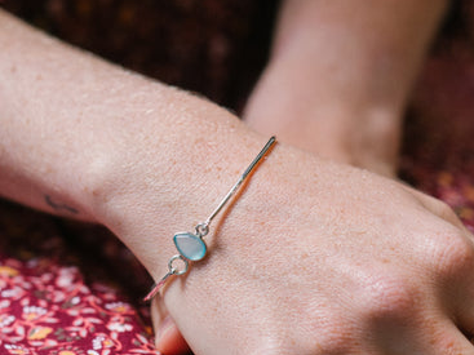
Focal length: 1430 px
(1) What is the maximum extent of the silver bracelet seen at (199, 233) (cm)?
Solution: around 6.2 centimetres
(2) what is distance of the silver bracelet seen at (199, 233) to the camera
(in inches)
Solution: Approximately 16.8 inches.
